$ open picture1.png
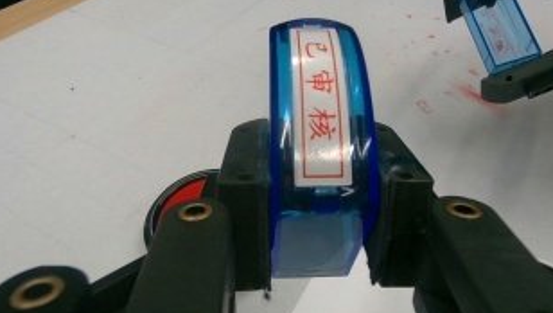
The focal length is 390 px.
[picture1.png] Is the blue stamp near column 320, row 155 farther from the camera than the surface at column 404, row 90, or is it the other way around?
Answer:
The surface at column 404, row 90.
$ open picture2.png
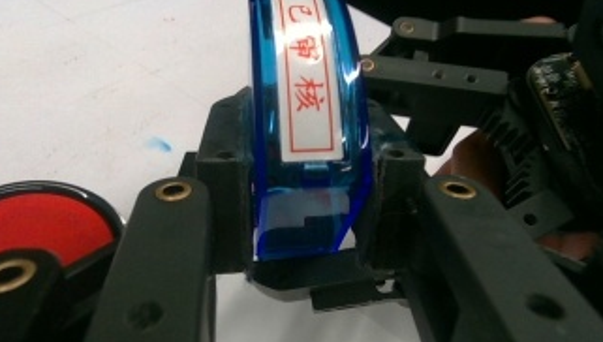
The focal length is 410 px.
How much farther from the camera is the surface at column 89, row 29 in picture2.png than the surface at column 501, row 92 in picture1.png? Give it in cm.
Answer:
7.0 cm.
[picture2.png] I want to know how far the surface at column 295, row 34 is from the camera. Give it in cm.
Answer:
9.6 cm.
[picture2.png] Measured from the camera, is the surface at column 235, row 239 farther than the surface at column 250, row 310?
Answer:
No.
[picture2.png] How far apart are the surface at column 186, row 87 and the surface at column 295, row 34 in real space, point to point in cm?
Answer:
17.4 cm.
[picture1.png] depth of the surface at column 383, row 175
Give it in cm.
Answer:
8.5 cm.
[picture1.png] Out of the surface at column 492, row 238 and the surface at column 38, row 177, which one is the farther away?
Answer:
The surface at column 38, row 177.
